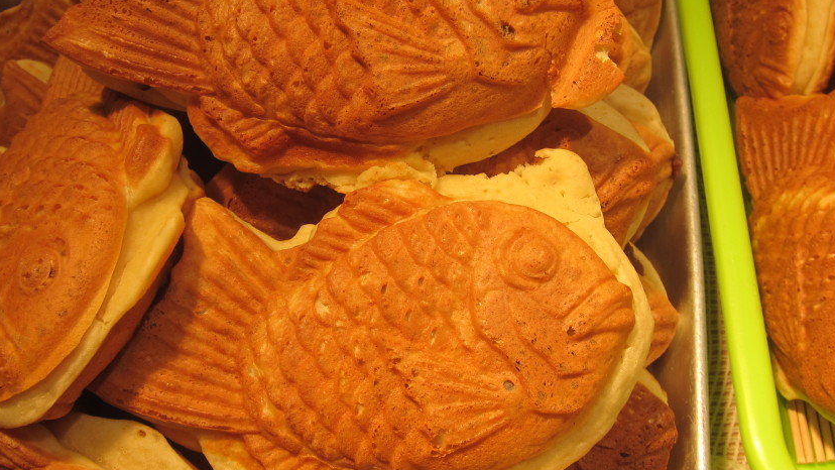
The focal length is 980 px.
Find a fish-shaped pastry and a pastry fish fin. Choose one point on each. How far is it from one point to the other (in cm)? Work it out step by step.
Fish-shaped pastry: at (351, 20), depth ≈ 24.2 cm
Pastry fish fin: at (198, 330), depth ≈ 25.4 cm
Gap in the image plane ≈ 8.8 cm
Depth gap = 25.4 - 24.2 = 1.2 cm
Distance = sqrt(gap in the image plane^2 + depth gap^2) = sqrt(8.8^2 + 1.2^2) = 8.9 cm
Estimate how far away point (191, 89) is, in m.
0.26
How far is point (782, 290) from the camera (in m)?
0.31
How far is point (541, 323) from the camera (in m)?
0.23
